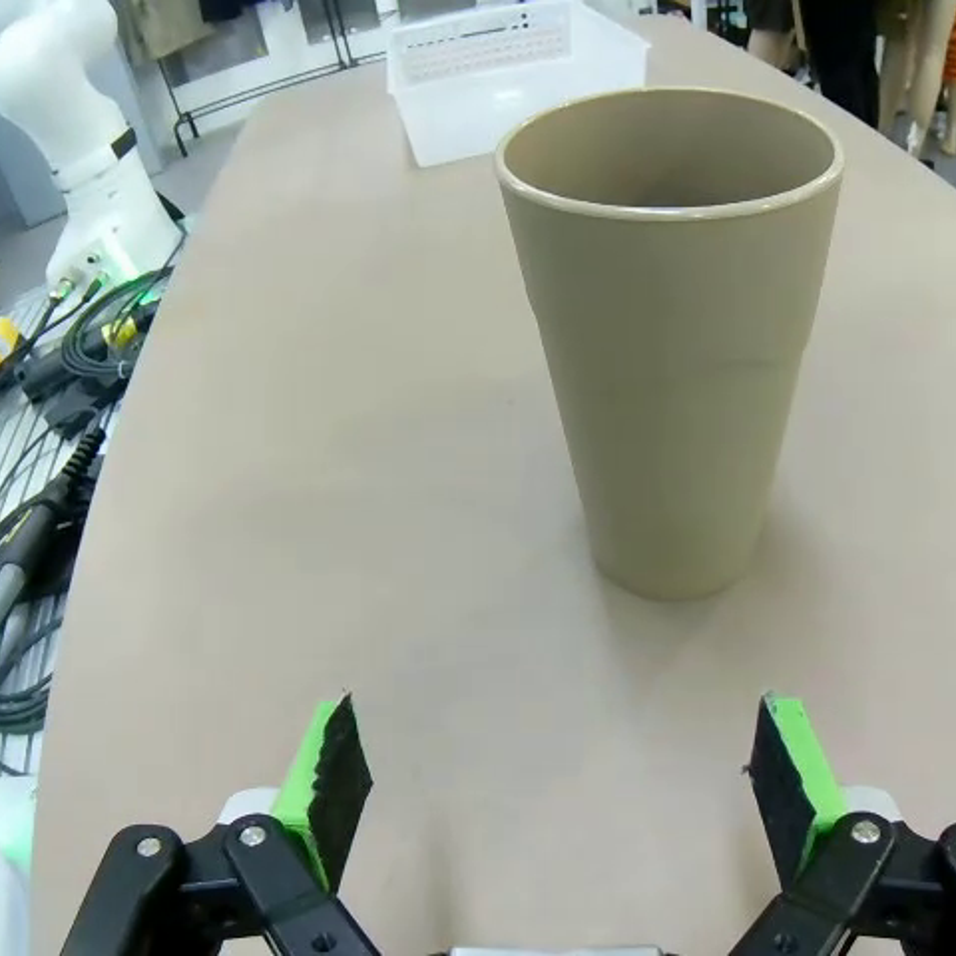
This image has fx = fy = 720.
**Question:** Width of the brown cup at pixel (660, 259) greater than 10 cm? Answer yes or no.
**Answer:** no

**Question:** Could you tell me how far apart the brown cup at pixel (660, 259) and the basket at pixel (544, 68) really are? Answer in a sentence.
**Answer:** The distance of the brown cup at pixel (660, 259) from the basket at pixel (544, 68) is about 44.7 cm.

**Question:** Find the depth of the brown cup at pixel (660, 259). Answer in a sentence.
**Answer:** The brown cup at pixel (660, 259) lies at roughly 14.7 cm from the camera.

